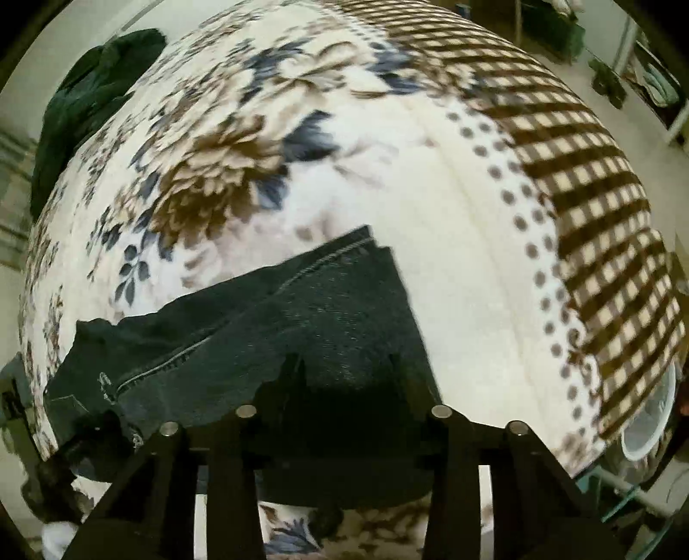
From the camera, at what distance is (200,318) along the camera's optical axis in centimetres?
19.4

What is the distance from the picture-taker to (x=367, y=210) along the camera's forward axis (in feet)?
0.602

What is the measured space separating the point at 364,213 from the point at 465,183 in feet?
0.264

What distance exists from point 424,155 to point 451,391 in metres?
0.175

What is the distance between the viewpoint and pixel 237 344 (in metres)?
0.180

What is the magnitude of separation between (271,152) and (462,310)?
0.207m

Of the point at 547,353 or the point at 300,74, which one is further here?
the point at 300,74

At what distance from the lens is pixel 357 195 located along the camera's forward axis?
0.186 meters

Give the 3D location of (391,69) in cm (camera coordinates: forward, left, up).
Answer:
(19.5, -4.8, 22.8)

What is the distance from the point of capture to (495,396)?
149mm

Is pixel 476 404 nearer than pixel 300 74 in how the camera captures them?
Yes

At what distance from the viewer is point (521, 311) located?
150 millimetres

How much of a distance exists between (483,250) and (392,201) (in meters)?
0.073

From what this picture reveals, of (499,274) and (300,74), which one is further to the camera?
(300,74)

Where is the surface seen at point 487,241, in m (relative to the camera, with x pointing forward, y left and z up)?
(0.160, -0.099, 0.035)

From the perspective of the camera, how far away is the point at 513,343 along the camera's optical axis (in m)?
0.150

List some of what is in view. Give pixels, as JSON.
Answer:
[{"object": "dark green garment", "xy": [86, 99]}]

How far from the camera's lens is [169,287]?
212mm
